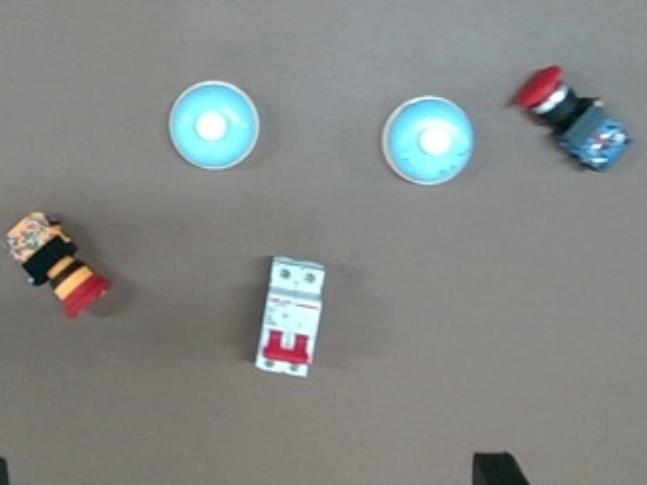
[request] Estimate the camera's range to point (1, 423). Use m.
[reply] 0.597 meters
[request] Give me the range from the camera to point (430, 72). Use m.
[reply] 0.568 meters
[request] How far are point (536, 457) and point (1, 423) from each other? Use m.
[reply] 0.408 meters
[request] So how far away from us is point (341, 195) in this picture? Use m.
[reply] 0.581 meters
